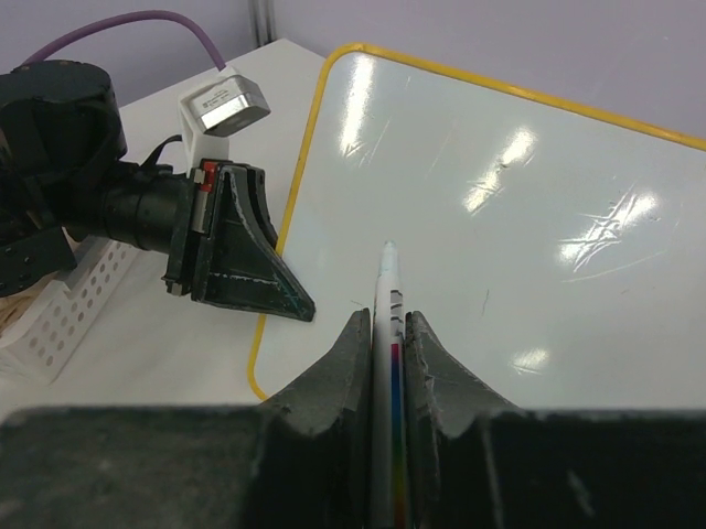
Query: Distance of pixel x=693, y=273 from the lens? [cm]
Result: 25.9
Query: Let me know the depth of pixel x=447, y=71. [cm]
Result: 30.2
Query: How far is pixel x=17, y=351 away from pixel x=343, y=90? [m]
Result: 0.306
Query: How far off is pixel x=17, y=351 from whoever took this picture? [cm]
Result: 37.3
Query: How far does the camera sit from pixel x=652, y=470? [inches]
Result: 1.2
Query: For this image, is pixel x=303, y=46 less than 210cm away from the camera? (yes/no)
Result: Yes
